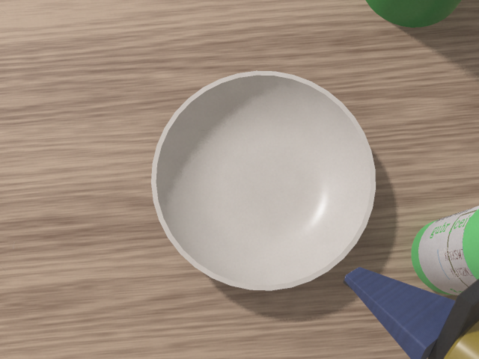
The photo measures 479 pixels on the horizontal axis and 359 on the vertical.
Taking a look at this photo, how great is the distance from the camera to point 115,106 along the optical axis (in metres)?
0.36

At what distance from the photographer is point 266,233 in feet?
1.12

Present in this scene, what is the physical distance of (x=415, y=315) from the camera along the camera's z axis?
207mm

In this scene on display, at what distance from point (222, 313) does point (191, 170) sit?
94 mm

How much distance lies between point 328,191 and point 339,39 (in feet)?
0.37

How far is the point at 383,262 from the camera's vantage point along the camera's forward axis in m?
0.34

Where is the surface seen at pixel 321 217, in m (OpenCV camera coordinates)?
(0.053, 0.025, 0.341)

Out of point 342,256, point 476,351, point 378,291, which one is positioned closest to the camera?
point 476,351

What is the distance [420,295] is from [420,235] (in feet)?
0.41

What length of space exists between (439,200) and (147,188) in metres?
0.20

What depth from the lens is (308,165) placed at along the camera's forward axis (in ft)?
1.15

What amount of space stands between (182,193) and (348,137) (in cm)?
11.2

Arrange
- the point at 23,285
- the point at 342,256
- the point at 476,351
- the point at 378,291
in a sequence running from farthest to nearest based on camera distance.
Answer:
the point at 23,285
the point at 342,256
the point at 378,291
the point at 476,351

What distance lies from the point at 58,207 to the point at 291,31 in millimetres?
203

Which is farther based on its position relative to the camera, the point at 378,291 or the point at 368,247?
the point at 368,247

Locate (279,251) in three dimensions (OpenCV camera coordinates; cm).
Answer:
(2.6, 4.6, 33.6)

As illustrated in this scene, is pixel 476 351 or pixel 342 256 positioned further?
pixel 342 256

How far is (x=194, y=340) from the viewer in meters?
0.33

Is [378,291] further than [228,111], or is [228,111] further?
[228,111]

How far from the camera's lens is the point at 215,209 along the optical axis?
346mm

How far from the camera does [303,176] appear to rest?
35.0 centimetres

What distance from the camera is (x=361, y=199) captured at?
1.072 ft

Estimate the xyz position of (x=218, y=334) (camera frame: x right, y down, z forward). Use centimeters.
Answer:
(-1.3, 9.9, 33.4)
